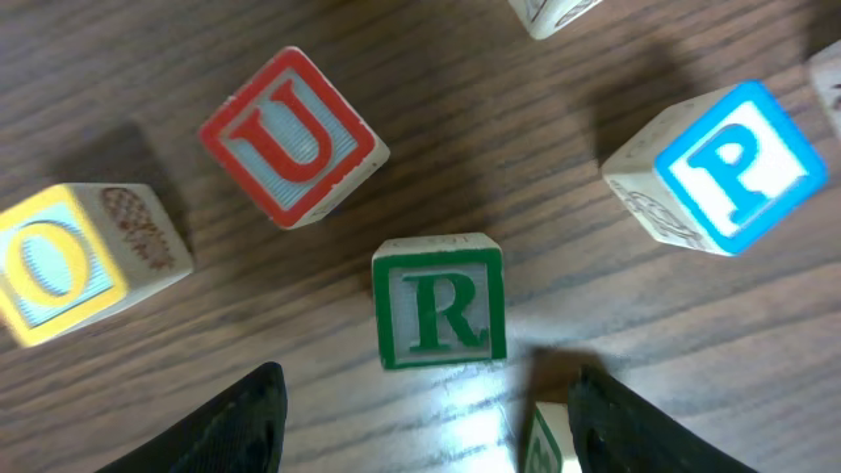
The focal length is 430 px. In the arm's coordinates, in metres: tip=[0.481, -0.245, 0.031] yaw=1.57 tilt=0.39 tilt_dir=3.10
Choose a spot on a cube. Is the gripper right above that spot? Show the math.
Cube: pixel (439, 293)
Spot straight below the gripper: (419, 380)
Offset right in the picture ≈ 0.005 m
Offset up in the picture ≈ 0.021 m
Picture right, in the arm's axes = (cos(yaw), sin(yaw)) = (cos(1.57), sin(1.57)) = (0.001, 1.000)
Picture up, in the arm's axes = (-sin(yaw), cos(yaw)) = (-1.000, 0.001)
Move = offset right × picture right + offset up × picture up = 0.005 × (0.001, 1.000) + 0.021 × (-1.000, 0.001) = (-0.021, 0.005) m
Target = tip + move = (0.481, -0.245) + (-0.021, 0.005) = (0.460, -0.240) m
Distance to move = √((-0.021)² + 0.005²) = 0.022 m
Lined up (within 0.02 m)? 0.022 ≥ 0.02, so no
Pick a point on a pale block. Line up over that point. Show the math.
Pale block: pixel (549, 455)
Spot straight below the gripper: (419, 380)
Offset right in the picture ≈ 0.035 m
Offset up in the picture ≈ -0.024 m
Picture right, in the arm's axes = (cos(yaw), sin(yaw)) = (cos(1.57), sin(1.57)) = (0.001, 1.000)
Picture up, in the arm's axes = (-sin(yaw), cos(yaw)) = (-1.000, 0.001)
Move = offset right × picture right + offset up × picture up = 0.035 × (0.001, 1.000) + (-0.024) × (-1.000, 0.001) = (0.024, 0.035) m
Target = tip + move = (0.481, -0.245) + (0.024, 0.035) = (0.505, -0.210) m
Distance to move = √(0.024² + 0.035²) = 0.042 m
Lined up before the move (within 0.02 m)? 0.042 ≥ 0.02, so no
